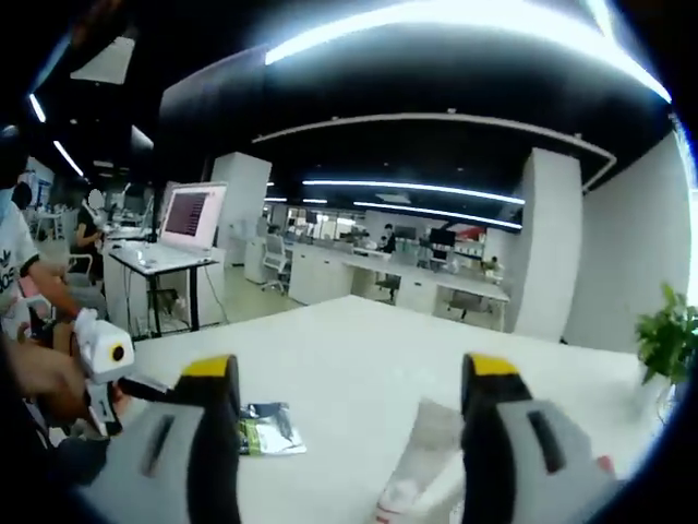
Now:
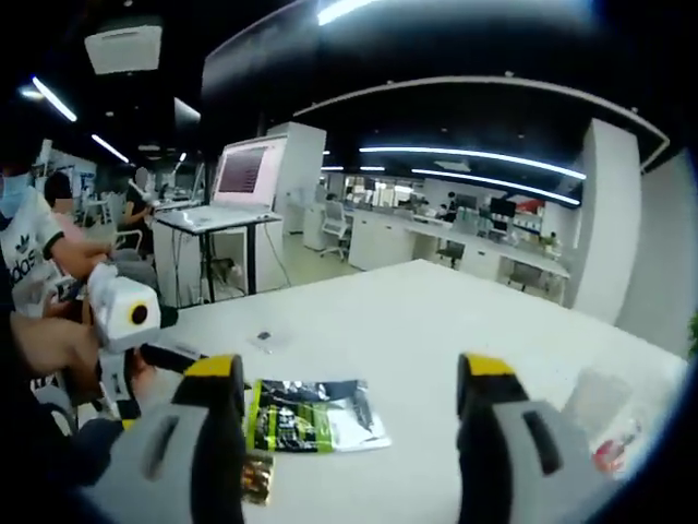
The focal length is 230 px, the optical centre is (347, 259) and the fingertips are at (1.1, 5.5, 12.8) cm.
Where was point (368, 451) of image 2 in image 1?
[289, 455]
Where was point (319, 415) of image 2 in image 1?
[250, 428]
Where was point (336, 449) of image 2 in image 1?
[264, 453]
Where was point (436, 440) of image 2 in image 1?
[358, 447]
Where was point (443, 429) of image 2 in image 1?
[366, 439]
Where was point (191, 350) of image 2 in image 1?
[157, 383]
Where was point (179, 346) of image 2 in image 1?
[148, 380]
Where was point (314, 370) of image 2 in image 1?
[247, 395]
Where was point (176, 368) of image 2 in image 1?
[147, 397]
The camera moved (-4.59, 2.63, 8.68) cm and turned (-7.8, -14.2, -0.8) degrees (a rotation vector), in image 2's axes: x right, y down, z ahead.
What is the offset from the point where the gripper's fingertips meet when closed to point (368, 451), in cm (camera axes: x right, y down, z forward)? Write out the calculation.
Same point in image 1: (289, 455)
Lens distortion: too large to triangulate
Depth ≈ 19.4 cm
Right of the camera ≈ 2.3 cm
Down from the camera ≈ 21.9 cm
From the fingertips = (right, down, depth) - fingertips = (2.3, 21.9, 19.4) - (1.1, 5.5, 12.8) = (1.2, 16.4, 6.6) cm
Between the fingers? no
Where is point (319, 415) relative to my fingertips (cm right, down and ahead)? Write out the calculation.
Same point in image 1: (250, 428)
Lens distortion: too large to triangulate
Depth ≈ 24.1 cm
Right of the camera ≈ -3.6 cm
Down from the camera ≈ 19.7 cm
From the fingertips = (right, down, depth) - fingertips = (-3.6, 19.7, 24.1) - (1.1, 5.5, 12.8) = (-4.7, 14.2, 11.3) cm
Between the fingers? no
